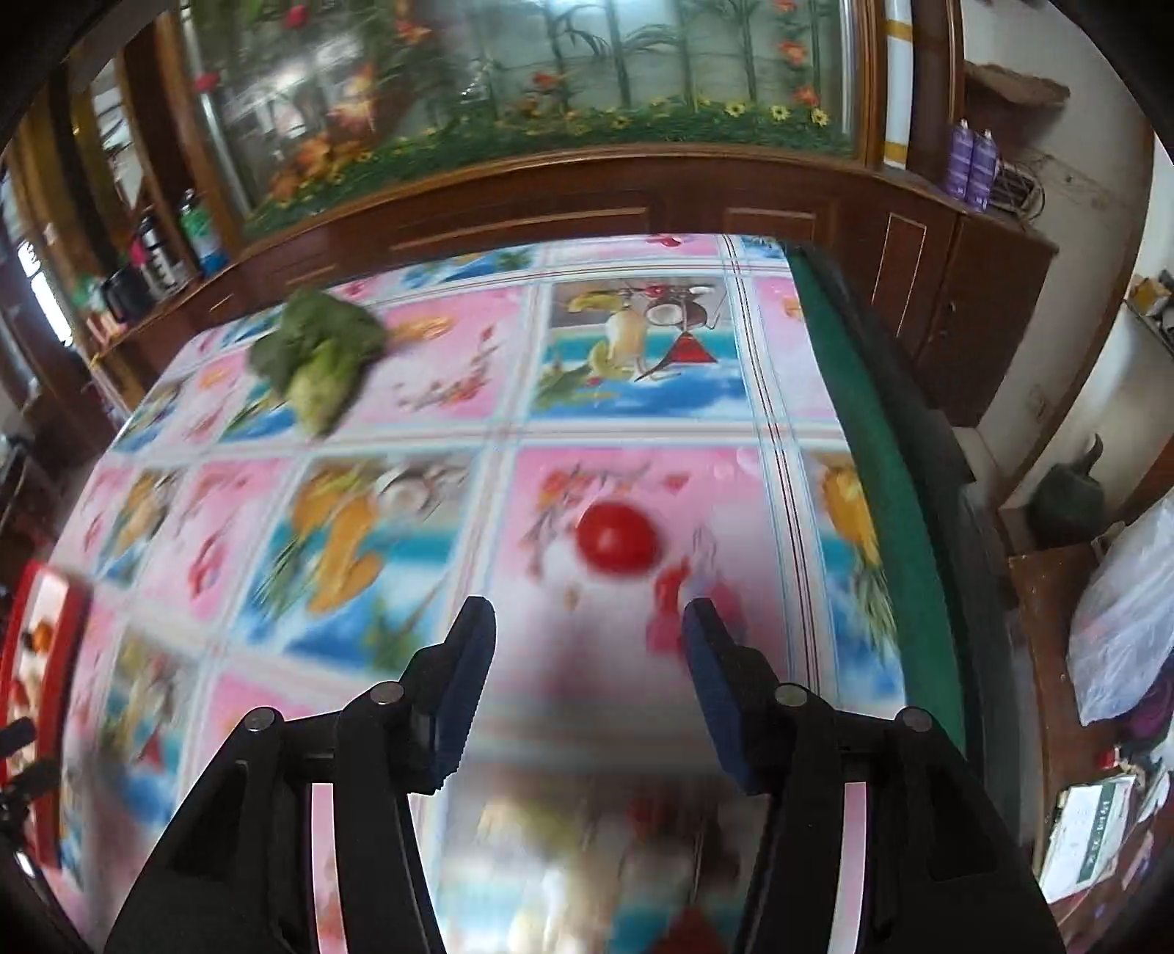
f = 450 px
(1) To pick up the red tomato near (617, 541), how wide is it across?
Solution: About 3.2cm.
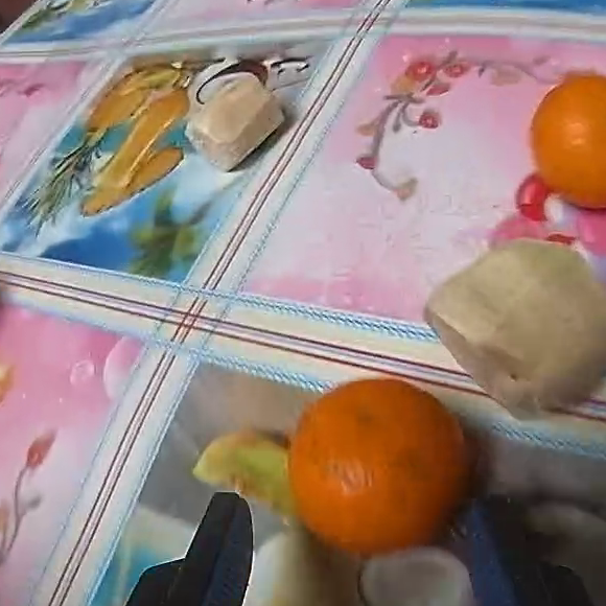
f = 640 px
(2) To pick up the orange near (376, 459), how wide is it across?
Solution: About 3.4cm.
